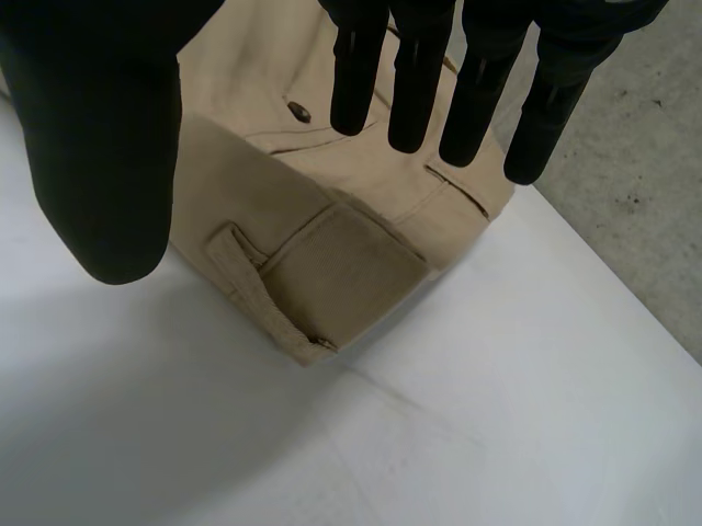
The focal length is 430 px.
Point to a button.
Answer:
(296, 107)

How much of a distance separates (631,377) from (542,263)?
0.392ft

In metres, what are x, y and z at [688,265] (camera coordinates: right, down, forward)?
(0.413, 0.008, 0.518)

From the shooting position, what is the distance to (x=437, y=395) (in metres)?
0.201

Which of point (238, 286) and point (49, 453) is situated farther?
point (238, 286)

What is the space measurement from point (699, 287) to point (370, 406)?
535 mm

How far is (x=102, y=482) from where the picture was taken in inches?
4.33

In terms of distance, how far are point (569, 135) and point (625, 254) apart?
0.573 ft

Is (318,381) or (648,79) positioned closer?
(318,381)

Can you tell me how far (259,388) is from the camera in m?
0.150

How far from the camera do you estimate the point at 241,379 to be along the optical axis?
0.149 m

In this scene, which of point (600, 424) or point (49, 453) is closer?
point (49, 453)

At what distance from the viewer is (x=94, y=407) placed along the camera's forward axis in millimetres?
119

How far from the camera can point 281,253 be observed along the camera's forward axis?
0.168 meters

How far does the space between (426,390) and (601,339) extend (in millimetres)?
255

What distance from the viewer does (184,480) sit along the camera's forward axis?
0.121 metres

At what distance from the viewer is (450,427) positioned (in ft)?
0.630

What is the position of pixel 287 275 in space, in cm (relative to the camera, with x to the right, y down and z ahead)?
(-2.3, 0.6, 16.8)
